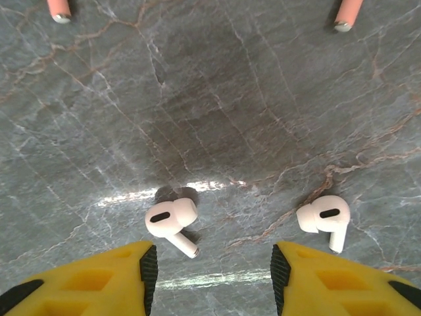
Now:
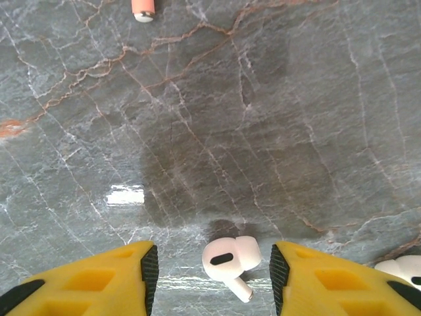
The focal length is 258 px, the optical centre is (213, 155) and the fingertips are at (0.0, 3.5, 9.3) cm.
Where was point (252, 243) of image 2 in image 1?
[189, 204]
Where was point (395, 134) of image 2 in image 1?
[285, 94]
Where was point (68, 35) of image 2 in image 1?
[4, 40]
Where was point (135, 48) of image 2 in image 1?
[62, 46]
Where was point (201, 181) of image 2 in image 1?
[137, 154]
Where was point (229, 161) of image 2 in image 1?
[157, 133]
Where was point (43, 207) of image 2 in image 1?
[6, 196]
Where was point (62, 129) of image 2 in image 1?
[11, 122]
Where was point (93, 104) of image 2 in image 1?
[35, 97]
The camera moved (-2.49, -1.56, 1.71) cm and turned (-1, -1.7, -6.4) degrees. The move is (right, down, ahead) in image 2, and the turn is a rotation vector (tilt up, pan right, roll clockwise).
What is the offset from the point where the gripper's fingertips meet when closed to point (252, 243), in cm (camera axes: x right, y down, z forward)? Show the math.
In image 1: (189, 204)
Lens distortion: small
Without the rotation = (189, 204) rotated by (1, 1.7, 6.4) degrees = (192, 197)
Disparity in x = 192 - 252 = -60 px
Pixels from centre = 192 - 213 = -21 px
Depth = (focal length * move right - pixels from centre * move ahead) / disparity = (258 * (-2.49) - (-21) * 1.71) / (-60) = (-642.42 - (-35.91)) / (-60) = -606.51 / (-60) = 10.1 cm
Right of the camera = (x - centre x) * depth / focal length = (252 - 213) * 10.1 / 258 = 1.5 cm
Down from the camera = (y - centre y) * depth / focal length = (243 - 155) * 10.1 / 258 = 3.4 cm
Offset = (right, down, depth) - fingertips = (1.5, 3.4, 10.1) - (0.0, 3.5, 9.3) = (1.5, -0.1, 0.8) cm
Between the fingers? maybe
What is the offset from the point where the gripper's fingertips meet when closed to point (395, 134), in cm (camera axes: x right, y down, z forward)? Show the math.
In image 1: (285, 94)
Lens distortion: small
Without the rotation = (285, 94) rotated by (1, 1.7, 6.4) degrees = (300, 98)
Disparity in x = 300 - 395 = -95 px
Pixels from centre = 300 - 213 = 87 px
Depth = (focal length * move right - pixels from centre * move ahead) / disparity = (258 * (-2.49) - 87 * 1.71) / (-95) = (-642.42 - 148.77) / (-95) = -791.19 / (-95) = 8.3 cm
Right of the camera = (x - centre x) * depth / focal length = (395 - 213) * 8.3 / 258 = 5.9 cm
Down from the camera = (y - centre y) * depth / focal length = (134 - 155) * 8.3 / 258 = -0.7 cm
Offset = (right, down, depth) - fingertips = (5.9, -0.7, 8.3) - (0.0, 3.5, 9.3) = (5.9, -4.2, -1.0) cm
Between the fingers? no
